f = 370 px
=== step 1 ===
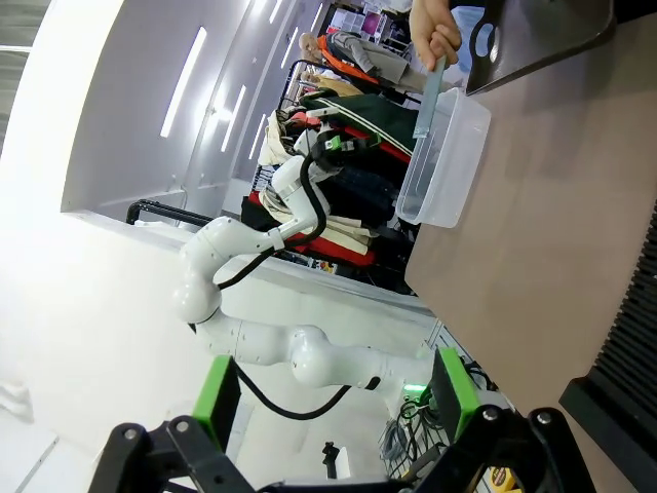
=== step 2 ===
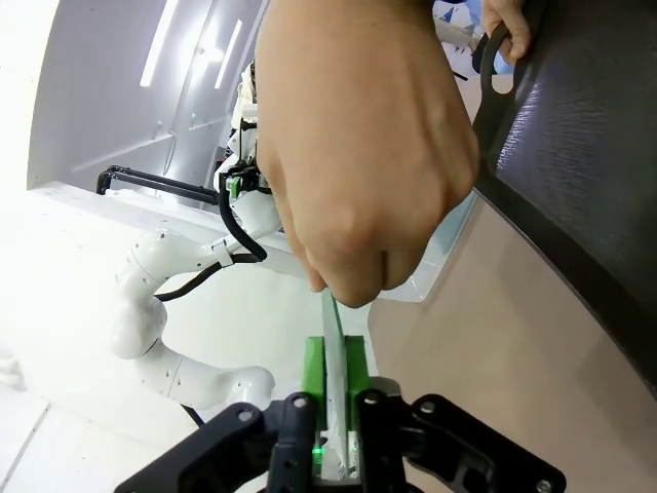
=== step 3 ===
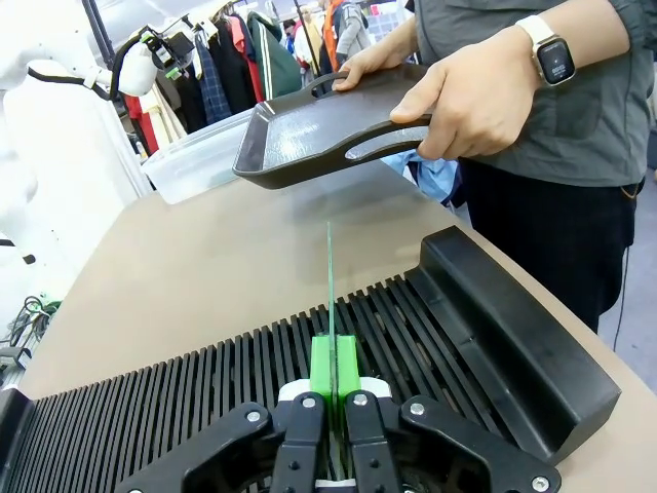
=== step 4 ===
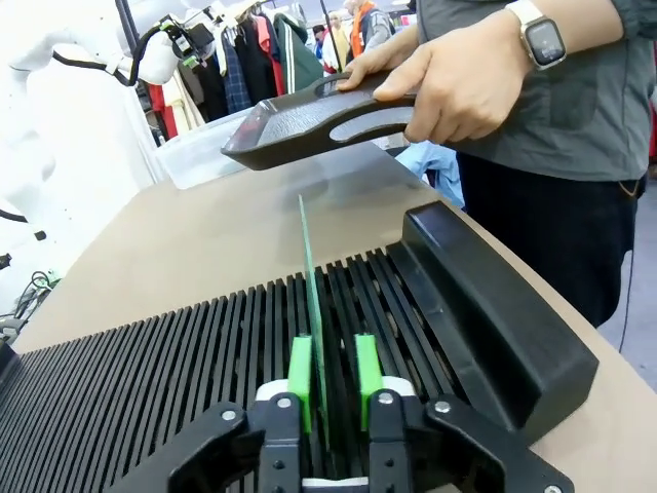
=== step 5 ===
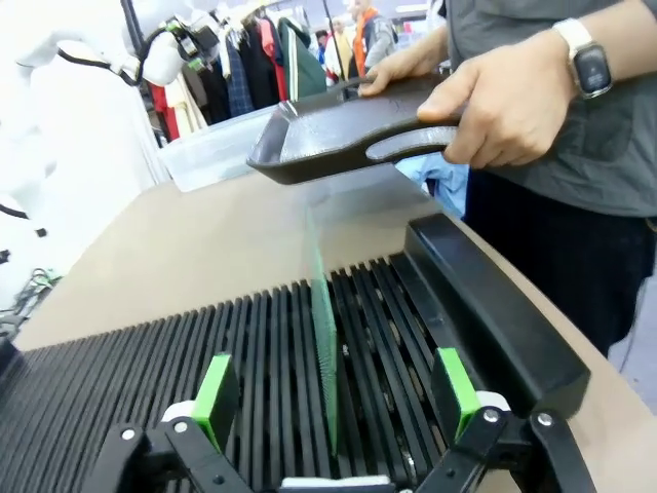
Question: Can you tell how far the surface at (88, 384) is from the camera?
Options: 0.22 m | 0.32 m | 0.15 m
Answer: 0.22 m

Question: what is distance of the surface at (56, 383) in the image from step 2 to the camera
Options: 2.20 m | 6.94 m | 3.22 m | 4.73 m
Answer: 2.20 m

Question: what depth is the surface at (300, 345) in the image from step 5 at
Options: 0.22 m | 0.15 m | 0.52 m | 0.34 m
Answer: 0.22 m

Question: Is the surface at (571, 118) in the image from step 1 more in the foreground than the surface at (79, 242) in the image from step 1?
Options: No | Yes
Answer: Yes

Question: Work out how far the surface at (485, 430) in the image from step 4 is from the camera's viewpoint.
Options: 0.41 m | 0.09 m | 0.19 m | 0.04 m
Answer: 0.09 m

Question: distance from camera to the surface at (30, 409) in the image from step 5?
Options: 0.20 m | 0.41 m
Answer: 0.20 m

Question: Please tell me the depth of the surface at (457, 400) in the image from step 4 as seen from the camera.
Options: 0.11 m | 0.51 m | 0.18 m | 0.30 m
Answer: 0.11 m

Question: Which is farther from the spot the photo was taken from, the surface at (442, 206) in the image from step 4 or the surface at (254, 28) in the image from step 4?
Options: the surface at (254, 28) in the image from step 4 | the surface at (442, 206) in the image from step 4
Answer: the surface at (254, 28) in the image from step 4

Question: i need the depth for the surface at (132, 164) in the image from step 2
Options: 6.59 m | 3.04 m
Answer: 3.04 m

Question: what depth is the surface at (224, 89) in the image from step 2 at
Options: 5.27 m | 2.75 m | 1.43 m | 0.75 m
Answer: 5.27 m

